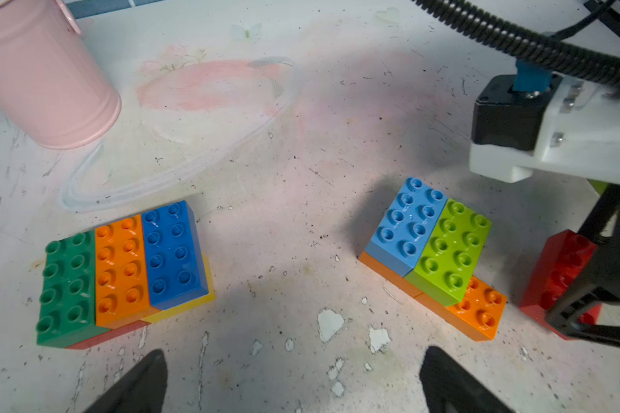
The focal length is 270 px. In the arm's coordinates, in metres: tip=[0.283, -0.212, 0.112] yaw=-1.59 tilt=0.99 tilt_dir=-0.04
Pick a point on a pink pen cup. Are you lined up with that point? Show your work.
Pink pen cup: at (23, 66)
Spot straight below the gripper: (290, 356)
Offset right in the picture: about -0.209 m
Offset up in the picture: about 0.183 m
Picture right, in the arm's axes = (cos(yaw), sin(yaw)) = (cos(-1.59), sin(-1.59)) = (-0.019, -1.000)
Picture up, in the arm's axes = (-sin(yaw), cos(yaw)) = (1.000, -0.019)
Move = offset right * picture right + offset up * picture up = -0.209 * (-0.019, -1.000) + 0.183 * (1.000, -0.019) = (0.187, 0.206) m
Target = tip + move = (0.283, -0.212) + (0.187, 0.206) = (0.470, -0.006) m
Length of the move = sqrt(0.187^2 + 0.206^2) = 0.278 m
Lined up (within 0.02 m)? 0.278 >= 0.02, so no
